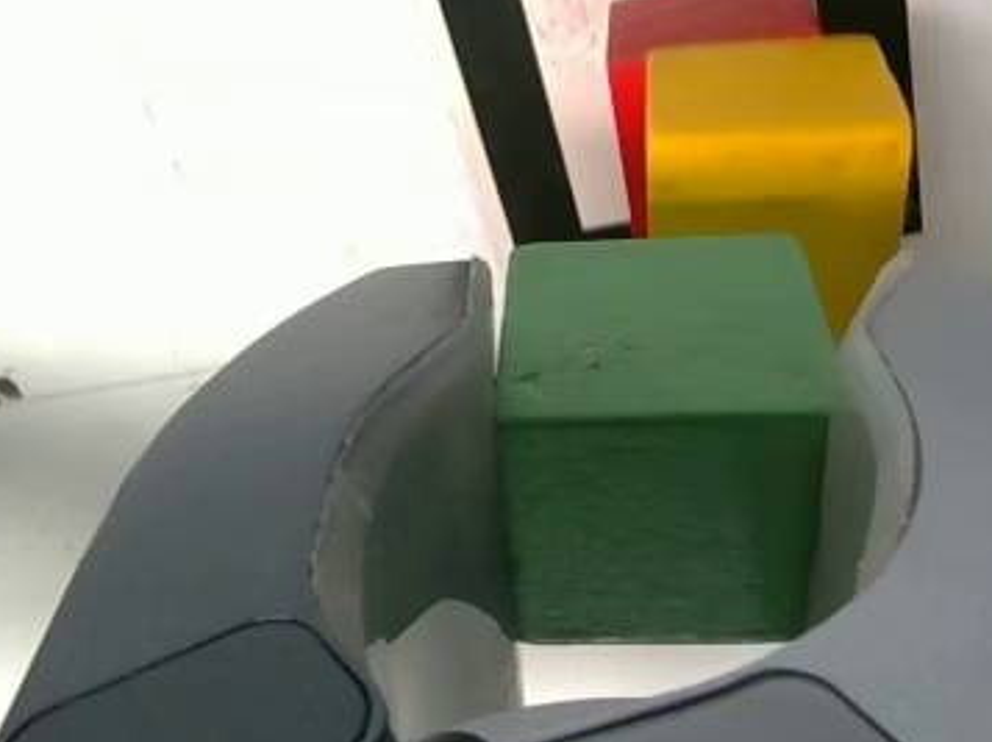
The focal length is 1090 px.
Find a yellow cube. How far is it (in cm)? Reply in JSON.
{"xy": [784, 134], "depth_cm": 16.7}
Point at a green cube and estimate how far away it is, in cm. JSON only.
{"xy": [668, 365], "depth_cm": 11.0}
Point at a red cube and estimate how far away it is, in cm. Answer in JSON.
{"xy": [748, 9], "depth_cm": 21.5}
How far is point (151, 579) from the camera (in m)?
0.08
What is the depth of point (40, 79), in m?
0.26
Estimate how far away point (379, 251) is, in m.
0.28
